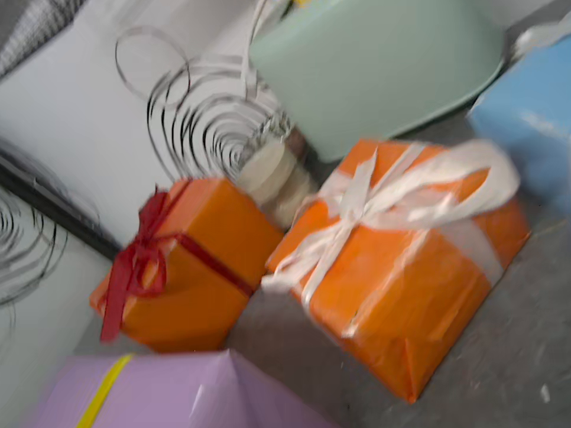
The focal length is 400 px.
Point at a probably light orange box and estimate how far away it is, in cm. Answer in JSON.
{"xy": [181, 319], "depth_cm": 40.9}
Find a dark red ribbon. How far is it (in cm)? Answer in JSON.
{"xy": [142, 253], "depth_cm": 41.9}
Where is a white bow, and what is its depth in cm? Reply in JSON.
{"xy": [398, 204], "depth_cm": 24.6}
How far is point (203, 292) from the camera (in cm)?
41.9
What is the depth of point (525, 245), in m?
0.271
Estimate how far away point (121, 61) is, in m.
0.616
